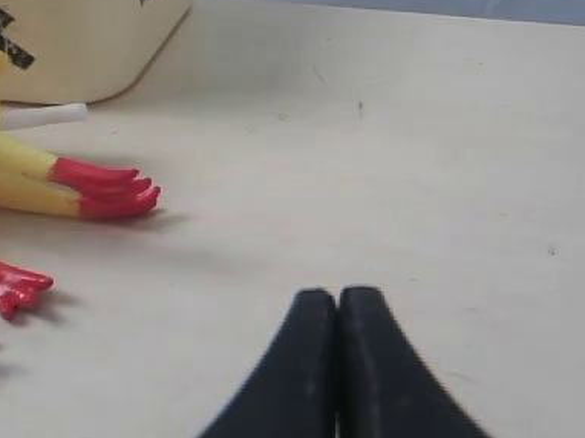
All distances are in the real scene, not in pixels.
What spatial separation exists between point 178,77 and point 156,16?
0.054m

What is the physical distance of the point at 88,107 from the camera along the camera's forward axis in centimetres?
52.6

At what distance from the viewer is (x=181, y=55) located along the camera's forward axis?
587 millimetres

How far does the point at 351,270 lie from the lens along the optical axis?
0.392m

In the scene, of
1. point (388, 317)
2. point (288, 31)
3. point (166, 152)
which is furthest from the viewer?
point (288, 31)

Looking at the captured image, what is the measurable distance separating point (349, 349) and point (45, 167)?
0.334 meters

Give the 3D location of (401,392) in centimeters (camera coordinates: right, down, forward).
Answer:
(1.2, 1.9, 8.7)

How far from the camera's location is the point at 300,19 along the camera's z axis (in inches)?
25.06

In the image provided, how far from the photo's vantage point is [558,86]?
53.3 centimetres

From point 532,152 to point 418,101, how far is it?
92 mm

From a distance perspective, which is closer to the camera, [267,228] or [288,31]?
[267,228]

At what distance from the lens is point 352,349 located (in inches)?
3.83

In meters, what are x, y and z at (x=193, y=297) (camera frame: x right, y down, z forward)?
(-0.048, 0.038, 0.382)

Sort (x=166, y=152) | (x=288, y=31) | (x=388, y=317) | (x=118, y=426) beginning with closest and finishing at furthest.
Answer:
(x=388, y=317)
(x=118, y=426)
(x=166, y=152)
(x=288, y=31)

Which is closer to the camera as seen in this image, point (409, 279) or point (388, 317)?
point (388, 317)

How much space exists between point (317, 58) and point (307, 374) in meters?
0.506

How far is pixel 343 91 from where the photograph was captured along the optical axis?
538 mm

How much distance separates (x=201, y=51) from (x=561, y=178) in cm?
29.7

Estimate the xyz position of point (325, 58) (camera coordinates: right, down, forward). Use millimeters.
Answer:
(25, -124, 577)

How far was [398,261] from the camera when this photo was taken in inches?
15.61

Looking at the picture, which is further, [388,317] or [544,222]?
[544,222]

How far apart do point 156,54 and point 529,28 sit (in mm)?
307

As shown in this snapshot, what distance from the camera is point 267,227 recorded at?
0.421 meters
